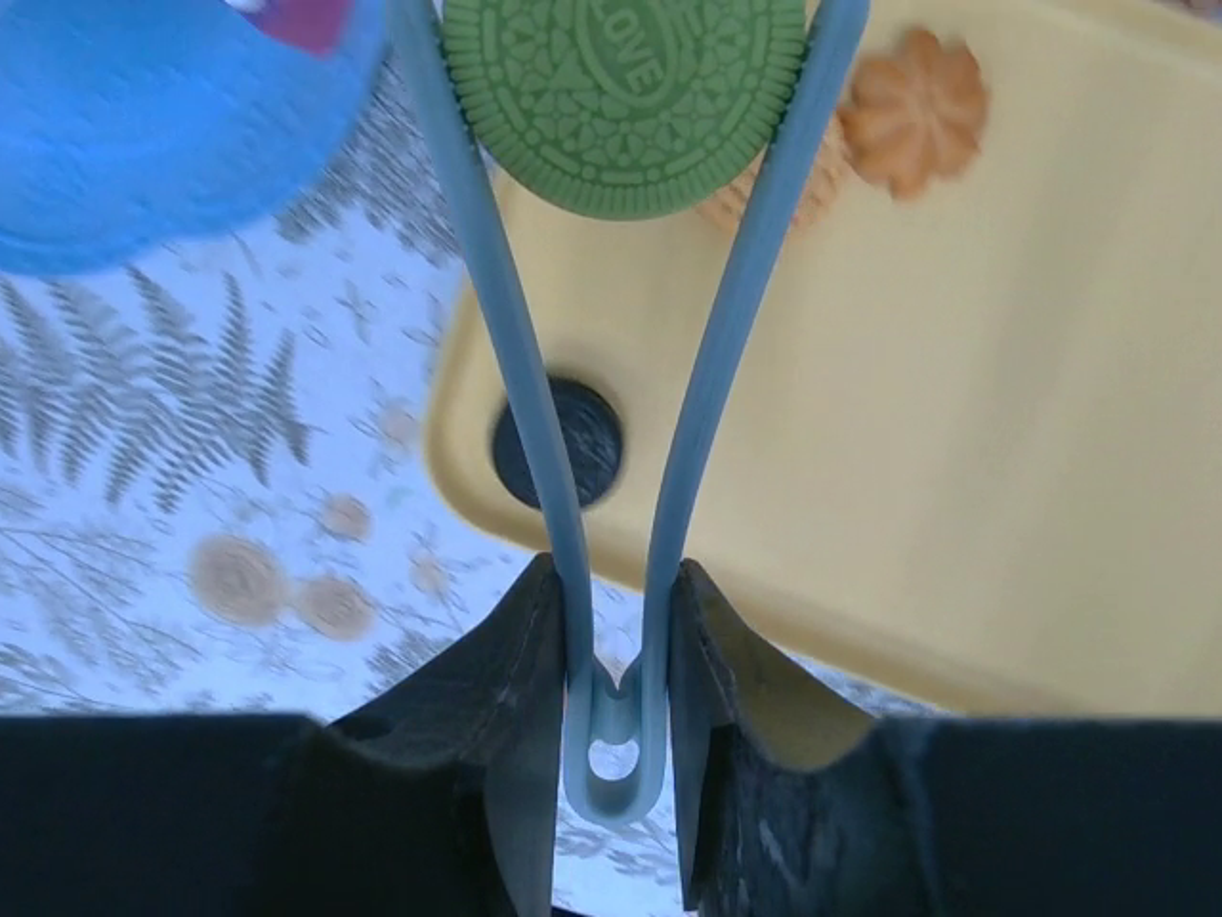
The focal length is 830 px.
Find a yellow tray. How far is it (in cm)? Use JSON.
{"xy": [1062, 501], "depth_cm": 27.6}
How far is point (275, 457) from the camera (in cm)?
30.7
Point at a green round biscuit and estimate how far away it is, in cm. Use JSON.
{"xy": [623, 94], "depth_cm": 9.8}
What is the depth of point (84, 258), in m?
0.287
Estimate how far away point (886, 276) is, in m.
0.260
